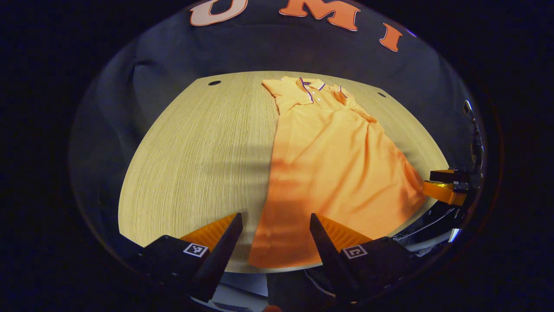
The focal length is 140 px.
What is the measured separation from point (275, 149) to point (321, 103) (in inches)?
9.22

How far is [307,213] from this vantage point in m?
0.18

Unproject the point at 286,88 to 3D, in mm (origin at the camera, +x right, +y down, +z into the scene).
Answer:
(32, -252, 388)

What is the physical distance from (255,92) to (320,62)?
430 millimetres

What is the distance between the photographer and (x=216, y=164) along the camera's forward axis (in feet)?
0.76

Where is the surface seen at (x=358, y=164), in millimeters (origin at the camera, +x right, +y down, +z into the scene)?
(153, 13, 227)

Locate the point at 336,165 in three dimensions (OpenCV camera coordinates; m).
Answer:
(0.105, 0.014, 0.228)

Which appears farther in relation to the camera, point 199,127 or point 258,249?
point 199,127

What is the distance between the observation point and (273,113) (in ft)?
1.06

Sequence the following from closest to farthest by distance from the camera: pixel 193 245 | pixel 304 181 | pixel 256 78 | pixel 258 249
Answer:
pixel 193 245 < pixel 258 249 < pixel 304 181 < pixel 256 78

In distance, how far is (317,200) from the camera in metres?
0.19

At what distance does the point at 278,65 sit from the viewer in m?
0.53

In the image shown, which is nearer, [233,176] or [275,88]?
[233,176]

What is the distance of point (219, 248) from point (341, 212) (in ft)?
0.56

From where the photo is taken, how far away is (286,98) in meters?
0.35

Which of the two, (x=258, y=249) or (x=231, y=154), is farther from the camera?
(x=231, y=154)

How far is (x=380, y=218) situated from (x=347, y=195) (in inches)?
3.30

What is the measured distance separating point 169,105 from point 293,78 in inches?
19.62

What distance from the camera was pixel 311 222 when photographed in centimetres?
14.1

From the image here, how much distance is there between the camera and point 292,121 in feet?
0.97

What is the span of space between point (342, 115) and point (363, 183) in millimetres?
215

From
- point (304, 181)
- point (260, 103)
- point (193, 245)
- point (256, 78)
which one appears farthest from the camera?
point (256, 78)

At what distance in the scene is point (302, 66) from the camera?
0.54 meters
